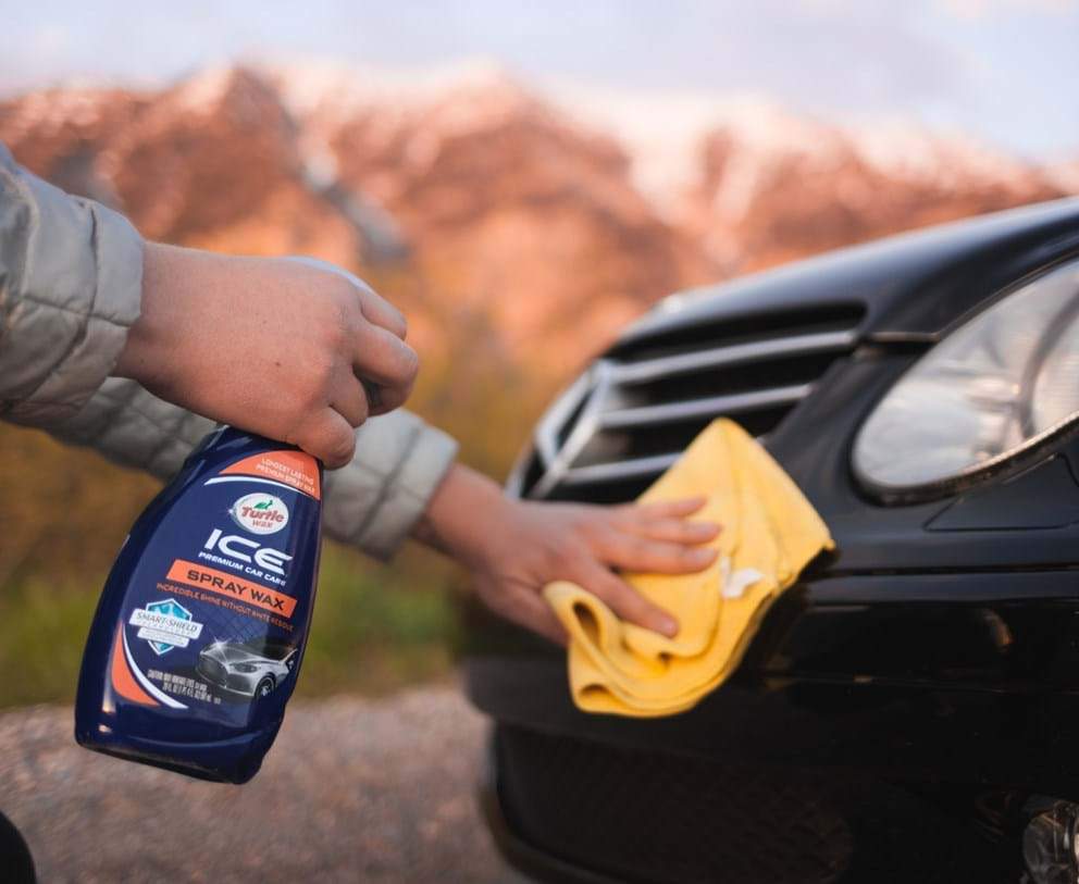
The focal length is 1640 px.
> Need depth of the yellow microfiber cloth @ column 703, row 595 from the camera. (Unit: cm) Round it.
106 cm
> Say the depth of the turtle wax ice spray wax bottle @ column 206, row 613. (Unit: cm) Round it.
91 cm
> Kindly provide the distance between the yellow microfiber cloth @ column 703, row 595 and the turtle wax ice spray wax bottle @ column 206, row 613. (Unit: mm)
327 mm
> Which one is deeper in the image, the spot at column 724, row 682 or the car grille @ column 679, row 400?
the car grille @ column 679, row 400
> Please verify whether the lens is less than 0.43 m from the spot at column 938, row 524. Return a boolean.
false
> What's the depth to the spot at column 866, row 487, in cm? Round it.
105 cm
